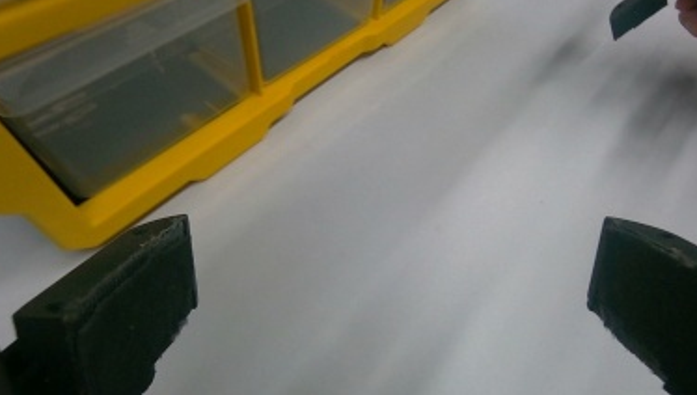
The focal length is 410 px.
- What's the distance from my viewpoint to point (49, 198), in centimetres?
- Approximately 17.3 centimetres.
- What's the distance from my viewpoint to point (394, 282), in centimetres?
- Approximately 22.0 centimetres.
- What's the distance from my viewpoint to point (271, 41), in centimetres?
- Approximately 24.2 centimetres.
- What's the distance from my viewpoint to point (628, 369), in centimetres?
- Approximately 20.0 centimetres.
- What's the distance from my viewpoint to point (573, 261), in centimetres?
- Approximately 23.5 centimetres.
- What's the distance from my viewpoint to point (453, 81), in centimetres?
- Approximately 32.4 centimetres.
